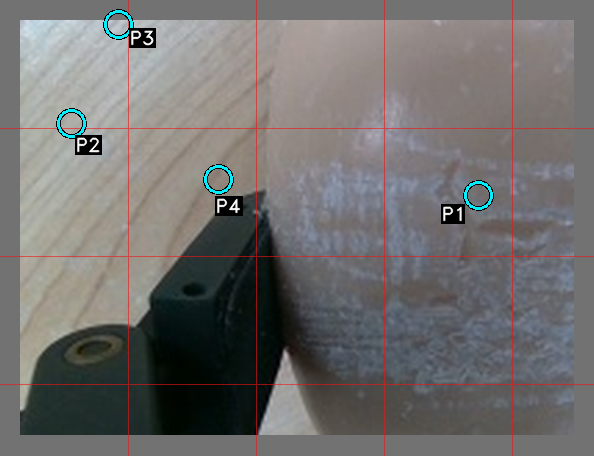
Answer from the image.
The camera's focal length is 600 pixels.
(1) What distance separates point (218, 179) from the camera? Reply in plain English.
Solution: It's 119 mm away.
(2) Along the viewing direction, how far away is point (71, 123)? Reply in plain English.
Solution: 119 mm.
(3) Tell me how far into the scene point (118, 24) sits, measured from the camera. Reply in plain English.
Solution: Approximately 109 mm.
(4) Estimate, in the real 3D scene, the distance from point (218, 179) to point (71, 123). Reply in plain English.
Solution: Best guess: 28 mm.
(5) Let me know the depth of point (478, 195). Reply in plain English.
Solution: Maybe 61 mm.
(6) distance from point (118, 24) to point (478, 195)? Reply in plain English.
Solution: Just about 75 mm.
